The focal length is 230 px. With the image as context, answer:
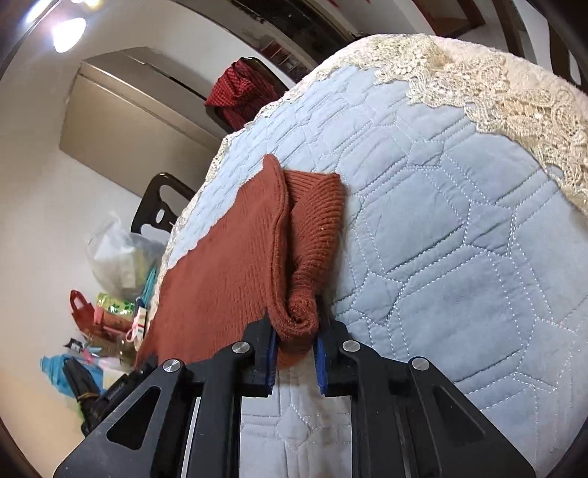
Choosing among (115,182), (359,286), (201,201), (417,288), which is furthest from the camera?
(115,182)

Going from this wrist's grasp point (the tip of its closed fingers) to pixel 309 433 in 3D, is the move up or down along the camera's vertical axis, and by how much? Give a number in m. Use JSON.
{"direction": "down", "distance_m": 0.059}

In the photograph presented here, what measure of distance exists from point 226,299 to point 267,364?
111mm

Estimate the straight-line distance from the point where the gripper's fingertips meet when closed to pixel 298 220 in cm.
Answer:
5.6

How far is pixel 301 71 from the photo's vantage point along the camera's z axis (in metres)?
2.335

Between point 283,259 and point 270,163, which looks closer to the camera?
point 283,259

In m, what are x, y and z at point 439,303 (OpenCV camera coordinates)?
(0.060, 0.023, 0.076)

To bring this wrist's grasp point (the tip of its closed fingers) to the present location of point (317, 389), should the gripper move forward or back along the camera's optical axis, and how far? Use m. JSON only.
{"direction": "back", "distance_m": 0.031}

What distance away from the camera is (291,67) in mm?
2266

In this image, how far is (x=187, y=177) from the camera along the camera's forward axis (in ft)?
3.640

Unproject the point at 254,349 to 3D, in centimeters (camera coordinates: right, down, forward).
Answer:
(-1.5, 4.0, 8.2)

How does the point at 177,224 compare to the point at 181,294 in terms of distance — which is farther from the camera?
the point at 177,224

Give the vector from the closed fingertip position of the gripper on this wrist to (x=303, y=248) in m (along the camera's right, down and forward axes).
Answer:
(0.006, -0.036, 0.001)

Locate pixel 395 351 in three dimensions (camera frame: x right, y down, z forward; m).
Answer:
(0.044, 0.044, 0.081)

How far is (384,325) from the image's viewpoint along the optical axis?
91 millimetres

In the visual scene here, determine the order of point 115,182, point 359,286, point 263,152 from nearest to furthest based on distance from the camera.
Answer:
point 359,286 → point 263,152 → point 115,182

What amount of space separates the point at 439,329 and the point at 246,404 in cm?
12.9

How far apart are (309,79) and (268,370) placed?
45.9cm

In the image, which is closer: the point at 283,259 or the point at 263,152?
the point at 283,259

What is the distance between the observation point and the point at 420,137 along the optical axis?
0.371 feet

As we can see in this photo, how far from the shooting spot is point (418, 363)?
0.064m

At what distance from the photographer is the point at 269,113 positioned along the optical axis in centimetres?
38.6

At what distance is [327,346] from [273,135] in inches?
12.23

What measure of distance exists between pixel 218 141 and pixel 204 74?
3.187ft

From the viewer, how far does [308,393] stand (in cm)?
10.0

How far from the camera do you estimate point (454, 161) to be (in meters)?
0.091
